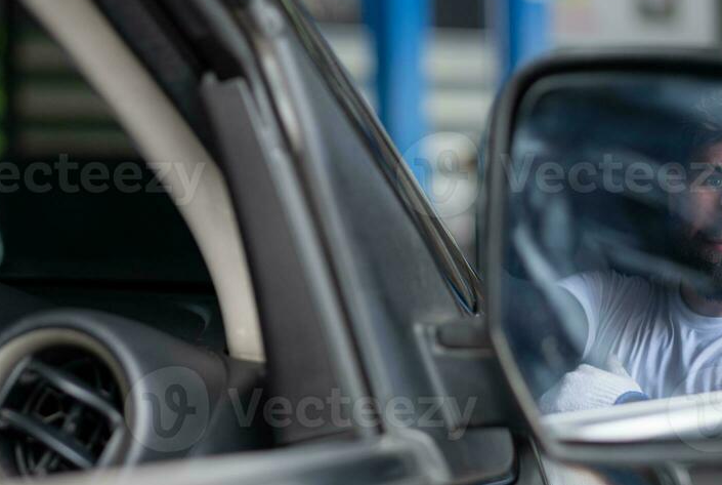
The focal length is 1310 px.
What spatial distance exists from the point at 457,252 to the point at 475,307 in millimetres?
84

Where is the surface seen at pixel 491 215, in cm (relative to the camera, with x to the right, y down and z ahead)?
(9, -2, 90)

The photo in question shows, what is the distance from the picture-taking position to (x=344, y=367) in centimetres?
91

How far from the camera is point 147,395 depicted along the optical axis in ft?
2.83

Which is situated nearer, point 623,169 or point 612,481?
point 623,169

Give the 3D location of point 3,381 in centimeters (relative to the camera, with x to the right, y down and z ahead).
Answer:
(-24, 9, 87)

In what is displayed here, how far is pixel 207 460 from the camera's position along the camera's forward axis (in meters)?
0.82

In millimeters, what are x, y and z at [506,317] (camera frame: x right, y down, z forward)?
(99, 51, 914)

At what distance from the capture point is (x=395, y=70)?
23.6ft

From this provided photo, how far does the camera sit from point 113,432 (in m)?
0.87

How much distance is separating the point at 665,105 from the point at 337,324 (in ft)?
0.91

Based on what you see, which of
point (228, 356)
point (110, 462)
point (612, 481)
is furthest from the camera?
point (612, 481)

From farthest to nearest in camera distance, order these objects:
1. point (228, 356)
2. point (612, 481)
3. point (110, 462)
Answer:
point (612, 481) > point (228, 356) > point (110, 462)

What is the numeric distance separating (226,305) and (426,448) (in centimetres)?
19

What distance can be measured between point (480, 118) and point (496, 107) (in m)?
11.6

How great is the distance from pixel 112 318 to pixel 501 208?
0.90 ft

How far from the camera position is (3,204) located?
6.81 feet

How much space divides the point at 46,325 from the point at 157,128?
173 mm

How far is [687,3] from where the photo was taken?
11.7 m

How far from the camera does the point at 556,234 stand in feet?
3.15

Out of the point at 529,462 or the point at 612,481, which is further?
the point at 612,481

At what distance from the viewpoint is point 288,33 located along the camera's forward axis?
934mm

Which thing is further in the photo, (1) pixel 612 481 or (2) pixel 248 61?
(1) pixel 612 481
